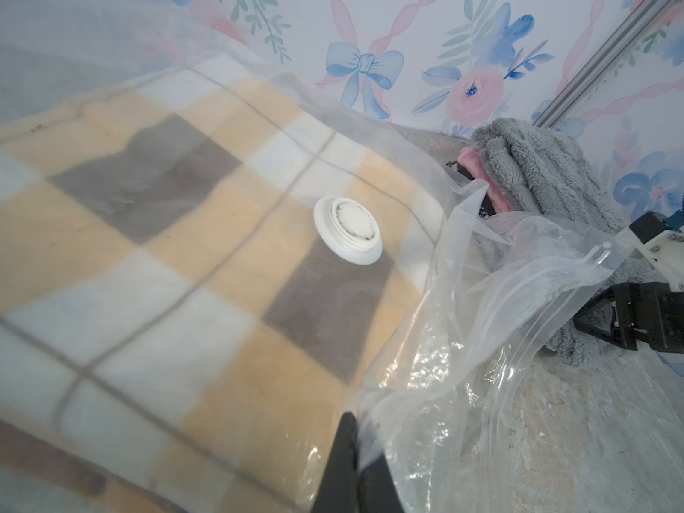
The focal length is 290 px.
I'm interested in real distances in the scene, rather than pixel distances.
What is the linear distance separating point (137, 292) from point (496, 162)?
0.47m

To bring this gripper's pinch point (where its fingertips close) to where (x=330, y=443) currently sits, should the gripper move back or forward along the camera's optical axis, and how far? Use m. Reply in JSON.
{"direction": "forward", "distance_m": 0.040}

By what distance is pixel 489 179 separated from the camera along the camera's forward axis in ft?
1.52

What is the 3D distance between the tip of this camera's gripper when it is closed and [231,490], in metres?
0.06

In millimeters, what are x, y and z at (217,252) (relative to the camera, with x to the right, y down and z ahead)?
(-72, -2, 171)

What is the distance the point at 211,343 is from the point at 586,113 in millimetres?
864

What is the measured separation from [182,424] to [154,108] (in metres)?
0.20

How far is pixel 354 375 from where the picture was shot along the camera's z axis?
159 millimetres

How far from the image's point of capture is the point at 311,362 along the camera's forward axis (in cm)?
15.2

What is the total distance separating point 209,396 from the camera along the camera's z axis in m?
0.12

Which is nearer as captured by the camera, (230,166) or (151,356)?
(151,356)

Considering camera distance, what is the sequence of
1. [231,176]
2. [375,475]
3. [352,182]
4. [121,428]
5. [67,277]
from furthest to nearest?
1. [352,182]
2. [231,176]
3. [67,277]
4. [121,428]
5. [375,475]

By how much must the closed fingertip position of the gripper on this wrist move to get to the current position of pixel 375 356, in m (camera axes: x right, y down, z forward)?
(0.015, 0.004, 0.076)

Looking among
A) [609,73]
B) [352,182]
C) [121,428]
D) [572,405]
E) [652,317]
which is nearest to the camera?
[121,428]

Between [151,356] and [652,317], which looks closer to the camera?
[151,356]

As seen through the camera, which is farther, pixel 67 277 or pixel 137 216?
pixel 137 216

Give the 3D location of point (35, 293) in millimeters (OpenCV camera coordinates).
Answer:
(-127, 14, 126)

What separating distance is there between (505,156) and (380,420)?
44.6cm

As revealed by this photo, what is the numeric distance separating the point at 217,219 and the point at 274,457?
0.13 metres

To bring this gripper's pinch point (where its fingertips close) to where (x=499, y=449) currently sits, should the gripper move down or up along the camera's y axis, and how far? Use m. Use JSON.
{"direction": "down", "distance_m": 0.143}

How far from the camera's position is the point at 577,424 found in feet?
1.14

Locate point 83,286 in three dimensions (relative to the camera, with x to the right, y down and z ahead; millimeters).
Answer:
(-115, 13, 135)

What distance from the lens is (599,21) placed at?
1.751ft

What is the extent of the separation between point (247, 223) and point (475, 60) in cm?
57.9

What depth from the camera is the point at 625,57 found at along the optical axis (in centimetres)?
56.0

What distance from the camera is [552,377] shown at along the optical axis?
376 mm

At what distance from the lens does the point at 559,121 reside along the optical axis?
67.9 cm
